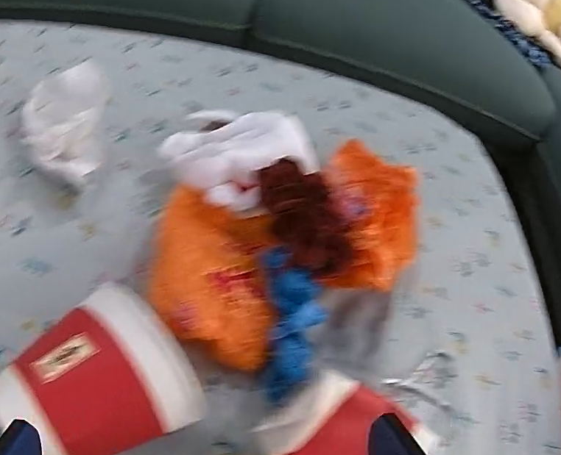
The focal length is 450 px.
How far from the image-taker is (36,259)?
24.4cm

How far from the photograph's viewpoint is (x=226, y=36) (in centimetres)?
76.6

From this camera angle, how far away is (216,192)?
0.27 metres

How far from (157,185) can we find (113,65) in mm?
158

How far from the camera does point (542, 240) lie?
34.90 inches

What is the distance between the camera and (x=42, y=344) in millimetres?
188

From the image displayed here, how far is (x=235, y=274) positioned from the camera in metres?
0.25

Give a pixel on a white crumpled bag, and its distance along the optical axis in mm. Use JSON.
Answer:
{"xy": [243, 151], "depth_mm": 293}

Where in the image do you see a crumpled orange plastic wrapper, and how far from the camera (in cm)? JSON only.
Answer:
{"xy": [221, 278], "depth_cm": 24.1}

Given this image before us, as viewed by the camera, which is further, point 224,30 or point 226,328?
point 224,30

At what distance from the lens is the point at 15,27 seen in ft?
1.27

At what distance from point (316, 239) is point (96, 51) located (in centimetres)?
29.8

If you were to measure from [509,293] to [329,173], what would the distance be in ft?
0.61

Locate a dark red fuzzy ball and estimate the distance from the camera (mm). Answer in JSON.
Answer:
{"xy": [307, 209], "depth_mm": 257}

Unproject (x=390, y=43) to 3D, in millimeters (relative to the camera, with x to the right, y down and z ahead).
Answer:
(216, -349, 792)

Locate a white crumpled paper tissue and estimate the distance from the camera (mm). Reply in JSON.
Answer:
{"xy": [64, 127], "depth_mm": 270}

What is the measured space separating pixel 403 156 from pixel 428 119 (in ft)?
0.33

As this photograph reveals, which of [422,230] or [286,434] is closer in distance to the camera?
[286,434]

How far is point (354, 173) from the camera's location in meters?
0.35

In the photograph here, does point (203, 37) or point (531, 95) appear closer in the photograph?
point (203, 37)

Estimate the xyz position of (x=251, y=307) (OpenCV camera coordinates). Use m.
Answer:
(-0.015, 0.043, 0.242)
